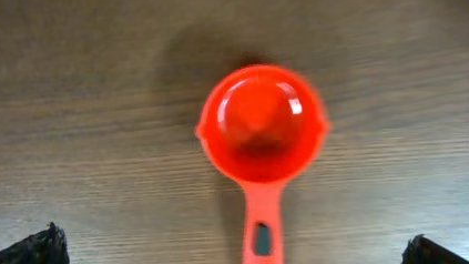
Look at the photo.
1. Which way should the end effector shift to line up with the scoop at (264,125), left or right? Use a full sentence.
Horizontally, the scoop at (264,125) is offset from the gripper to the right.
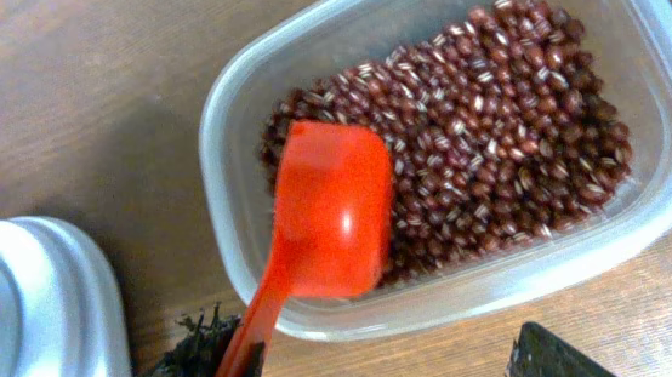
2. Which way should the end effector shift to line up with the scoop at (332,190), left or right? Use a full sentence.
Horizontally, the scoop at (332,190) is offset from the gripper to the left.
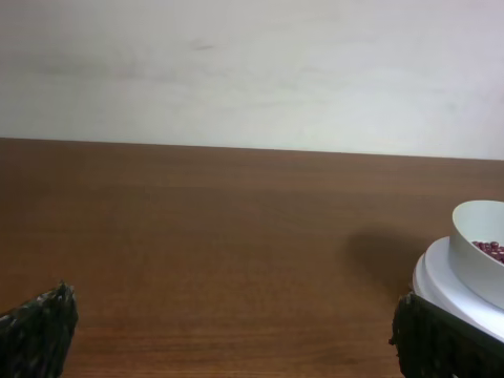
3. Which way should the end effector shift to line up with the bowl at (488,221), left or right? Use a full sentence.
Horizontally, the bowl at (488,221) is offset from the gripper to the right.
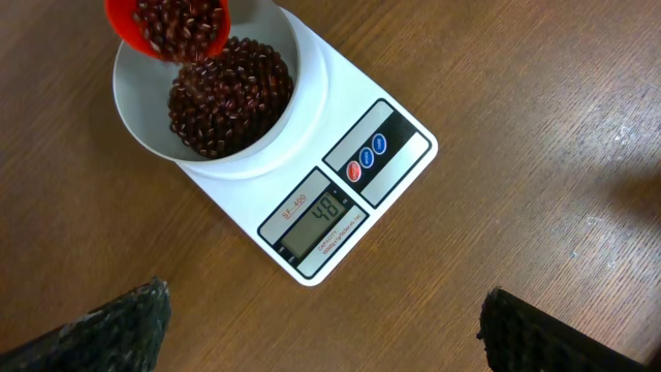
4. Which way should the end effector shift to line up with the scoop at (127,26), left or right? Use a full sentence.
Horizontally, the scoop at (127,26) is offset from the gripper to the left.
